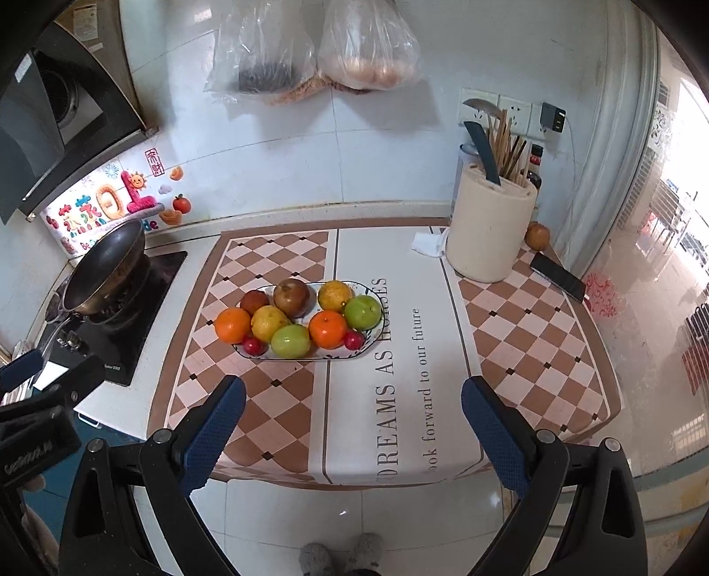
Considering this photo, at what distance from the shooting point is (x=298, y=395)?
1.322 feet

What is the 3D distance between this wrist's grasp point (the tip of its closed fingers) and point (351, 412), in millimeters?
282

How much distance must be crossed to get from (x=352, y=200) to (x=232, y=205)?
0.317m

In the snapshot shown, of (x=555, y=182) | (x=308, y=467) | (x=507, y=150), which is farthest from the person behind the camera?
(x=555, y=182)

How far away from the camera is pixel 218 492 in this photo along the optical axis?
88.8 centimetres

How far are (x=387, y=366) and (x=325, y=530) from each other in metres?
0.908

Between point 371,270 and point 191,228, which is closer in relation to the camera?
point 371,270

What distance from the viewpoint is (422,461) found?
0.325 m

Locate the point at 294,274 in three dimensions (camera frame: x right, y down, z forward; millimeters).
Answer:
(-122, -55, 568)

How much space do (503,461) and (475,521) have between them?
1.183 m

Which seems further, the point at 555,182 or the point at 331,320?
the point at 555,182

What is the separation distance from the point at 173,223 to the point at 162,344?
39.8 centimetres

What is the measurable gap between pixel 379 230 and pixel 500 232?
301mm

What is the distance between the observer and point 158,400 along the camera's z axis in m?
0.394

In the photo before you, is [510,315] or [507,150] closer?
[507,150]

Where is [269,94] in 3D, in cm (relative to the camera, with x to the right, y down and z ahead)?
(-14.6, -36.2, 36.3)

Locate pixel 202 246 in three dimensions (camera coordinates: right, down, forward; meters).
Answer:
(-0.417, -0.152, 0.670)

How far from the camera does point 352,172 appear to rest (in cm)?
58.6

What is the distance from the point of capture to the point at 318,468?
1.082 ft

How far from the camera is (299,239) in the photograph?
64.5 cm

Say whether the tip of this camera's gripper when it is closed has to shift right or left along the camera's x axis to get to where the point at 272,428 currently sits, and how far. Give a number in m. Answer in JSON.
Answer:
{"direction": "left", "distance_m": 0.122}

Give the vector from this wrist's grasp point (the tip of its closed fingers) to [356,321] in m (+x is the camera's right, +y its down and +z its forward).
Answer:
(0.005, -0.005, 0.295)

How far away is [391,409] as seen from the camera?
0.379 metres

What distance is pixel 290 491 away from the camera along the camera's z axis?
0.911 meters

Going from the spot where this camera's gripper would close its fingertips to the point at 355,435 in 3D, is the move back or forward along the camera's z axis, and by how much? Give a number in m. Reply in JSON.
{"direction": "forward", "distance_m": 0.229}

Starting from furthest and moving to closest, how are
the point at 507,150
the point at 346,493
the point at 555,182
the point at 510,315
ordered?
the point at 346,493 > the point at 555,182 > the point at 510,315 > the point at 507,150

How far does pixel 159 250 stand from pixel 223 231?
9.58 inches
